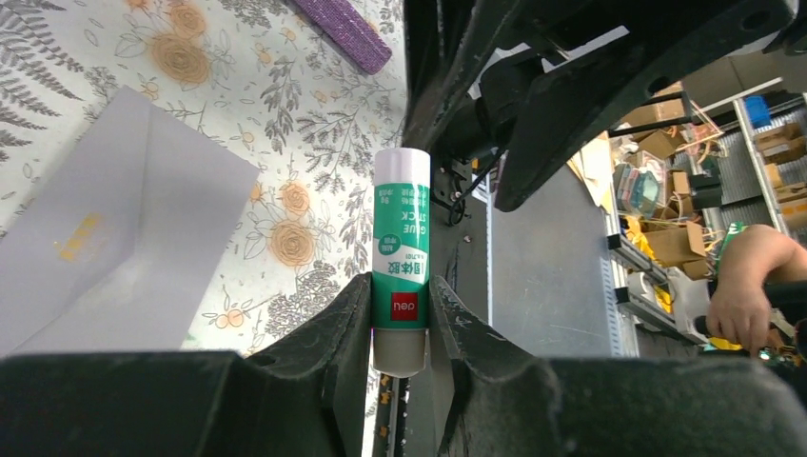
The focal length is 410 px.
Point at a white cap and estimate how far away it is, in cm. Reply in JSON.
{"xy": [399, 345], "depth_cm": 13.0}
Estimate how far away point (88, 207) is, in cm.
25.5
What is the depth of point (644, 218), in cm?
312.9
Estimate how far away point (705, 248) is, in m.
2.913
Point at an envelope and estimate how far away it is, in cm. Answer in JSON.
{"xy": [113, 247], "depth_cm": 25.9}
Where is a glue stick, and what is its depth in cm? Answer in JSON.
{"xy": [402, 181], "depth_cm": 13.6}
